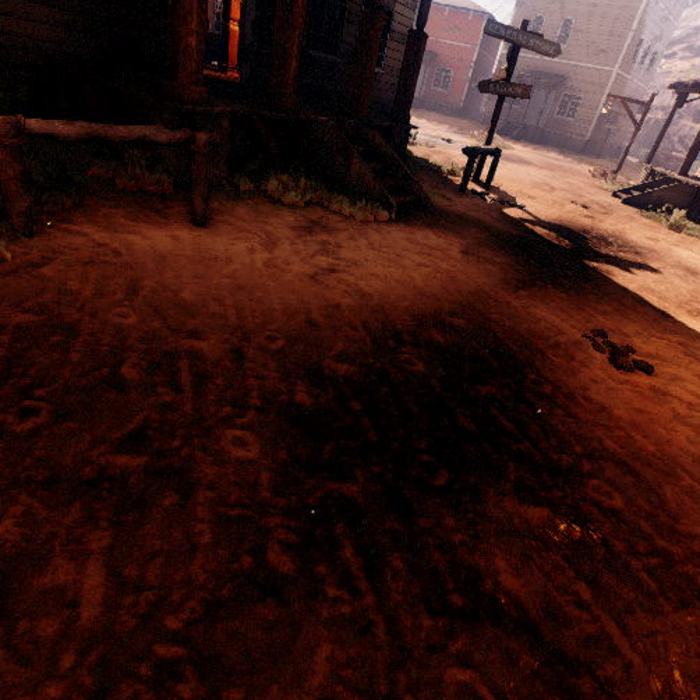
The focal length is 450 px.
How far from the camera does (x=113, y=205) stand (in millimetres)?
4617

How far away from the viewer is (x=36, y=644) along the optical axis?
4.91ft

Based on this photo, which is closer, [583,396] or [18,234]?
[583,396]

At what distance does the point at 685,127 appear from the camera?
37575mm

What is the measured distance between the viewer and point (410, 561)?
6.41 ft

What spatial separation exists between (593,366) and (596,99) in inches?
1214

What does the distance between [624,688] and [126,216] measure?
16.4ft

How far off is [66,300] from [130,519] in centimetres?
187

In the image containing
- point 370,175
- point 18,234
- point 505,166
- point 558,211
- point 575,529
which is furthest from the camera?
point 505,166

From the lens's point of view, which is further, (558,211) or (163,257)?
(558,211)

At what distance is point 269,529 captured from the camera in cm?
195

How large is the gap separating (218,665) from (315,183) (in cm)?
590

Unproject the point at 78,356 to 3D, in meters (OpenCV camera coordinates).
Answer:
(-1.54, 0.02, 2.62)

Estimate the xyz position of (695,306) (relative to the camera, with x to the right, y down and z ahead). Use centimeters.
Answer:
(457, -60, 569)

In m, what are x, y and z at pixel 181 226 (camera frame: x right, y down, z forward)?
(-1.68, -1.26, 4.47)

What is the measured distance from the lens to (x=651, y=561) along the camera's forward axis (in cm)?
216

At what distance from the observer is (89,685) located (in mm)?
1430

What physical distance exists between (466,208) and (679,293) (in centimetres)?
359

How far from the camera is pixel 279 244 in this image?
457cm

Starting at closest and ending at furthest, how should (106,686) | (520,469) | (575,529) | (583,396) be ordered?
(106,686) → (575,529) → (520,469) → (583,396)

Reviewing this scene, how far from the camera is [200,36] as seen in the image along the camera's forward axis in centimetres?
488

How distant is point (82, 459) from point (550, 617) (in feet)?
6.87

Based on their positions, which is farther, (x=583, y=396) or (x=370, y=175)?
(x=370, y=175)
